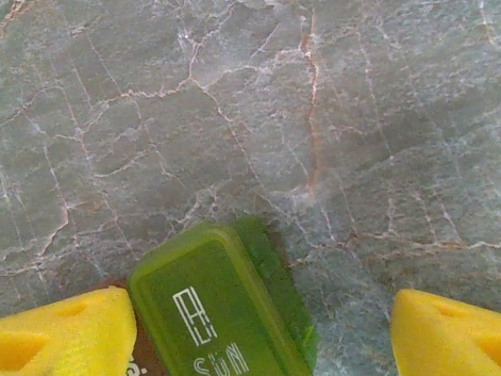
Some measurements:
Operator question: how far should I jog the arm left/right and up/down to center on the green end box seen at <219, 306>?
1.0 cm left and 0.1 cm up
